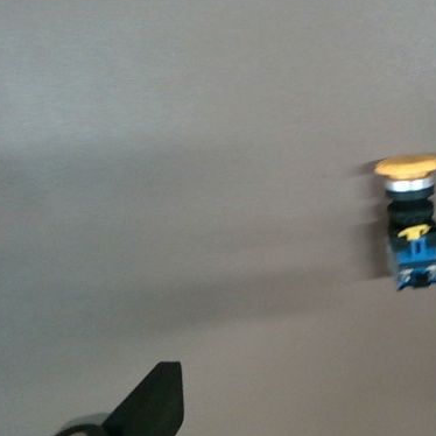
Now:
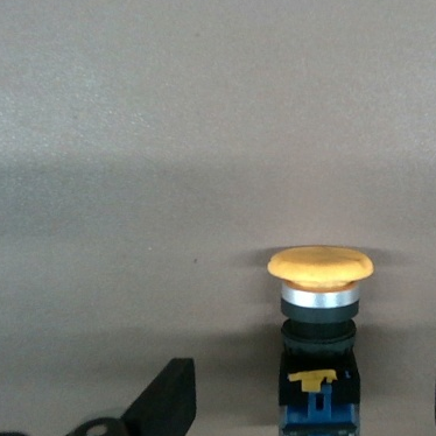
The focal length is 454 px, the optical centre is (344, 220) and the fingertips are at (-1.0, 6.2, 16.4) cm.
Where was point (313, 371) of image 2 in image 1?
[414, 227]
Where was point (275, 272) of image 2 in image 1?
[382, 171]
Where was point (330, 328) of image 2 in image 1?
[420, 202]
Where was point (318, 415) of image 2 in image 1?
[418, 256]
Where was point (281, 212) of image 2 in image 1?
[375, 137]
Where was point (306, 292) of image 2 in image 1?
[402, 181]
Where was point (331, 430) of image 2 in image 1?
[427, 265]
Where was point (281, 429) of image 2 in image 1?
[397, 268]
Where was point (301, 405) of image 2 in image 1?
[407, 251]
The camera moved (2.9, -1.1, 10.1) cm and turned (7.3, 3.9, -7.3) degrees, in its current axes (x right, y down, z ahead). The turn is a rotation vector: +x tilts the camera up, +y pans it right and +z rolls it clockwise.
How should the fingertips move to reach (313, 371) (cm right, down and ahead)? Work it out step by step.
Match in image 1: (414, 227)
Lens distortion: small
With the camera's turn undone = (414, 227) rotated by (-7.3, -3.9, 7.3) degrees = (378, 292)
Parallax in y = 292 - 371 = -79 px
Pixels from centre = 292 - 220 = 72 px
Depth = (focal length · move down - pixels from centre · move ahead) / parallax = (454 · (-1.1) - 72 · 10.1) / (-79) = (-499.4 - 727.2) / (-79) = -1226.6 / (-79) = 15.5 cm
Right of the camera = (x - centre x) · depth / focal length = (313 - 344) · 15.5 / 454 = -1.1 cm
Down from the camera = (y - centre y) · depth / focal length = (371 - 220) · 15.5 / 454 = 5.2 cm
From the fingertips = (right, down, depth) - fingertips = (-1.1, 5.2, 15.5) - (-1.0, 6.2, 16.4) = (-0.1, -1.0, -0.9) cm
Between the fingers? maybe
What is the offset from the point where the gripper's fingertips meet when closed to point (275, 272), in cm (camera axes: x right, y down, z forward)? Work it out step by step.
Match in image 1: (382, 171)
Lens distortion: small
With the camera's turn undone = (382, 171) rotated by (-7.3, -3.9, 7.3) degrees = (353, 232)
Parallax in x = 353 - 275 = 78 px
Pixels from centre = 353 - 344 = 9 px
Depth = (focal length · move right - pixels from centre · move ahead) / parallax = (454 · 2.9 - 9 · 10.1) / 78 = (1316.6 - 90.9) / 78 = 1225.7 / 78 = 15.7 cm
Right of the camera = (x - centre x) · depth / focal length = (275 - 344) · 15.7 / 454 = -2.4 cm
Down from the camera = (y - centre y) · depth / focal length = (272 - 220) · 15.7 / 454 = 1.8 cm
From the fingertips = (right, down, depth) - fingertips = (-2.4, 1.8, 15.7) - (-1.0, 6.2, 16.4) = (-1.4, -4.4, -0.7) cm
Between the fingers? no
